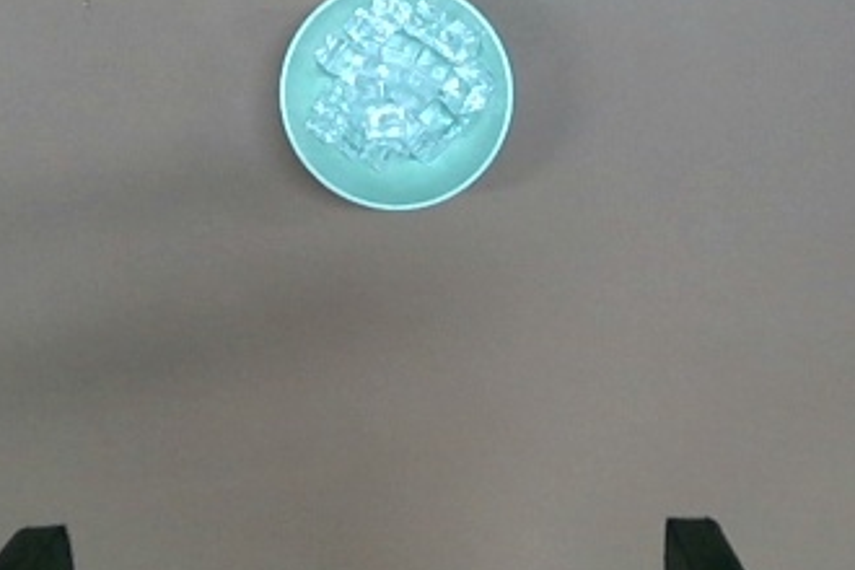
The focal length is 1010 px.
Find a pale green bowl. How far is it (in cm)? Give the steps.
Position in the image: (405, 185)
Endpoints: (281, 93), (511, 93)
Apparent span = 511 - 281 = 230 px
Real span ≈ 13.5 cm
Distance = focal length × real span / apparent span = 1010 × 13.5 / 230 = 59.3 cm
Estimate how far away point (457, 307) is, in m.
0.656
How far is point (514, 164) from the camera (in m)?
0.639
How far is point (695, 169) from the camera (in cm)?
63.9
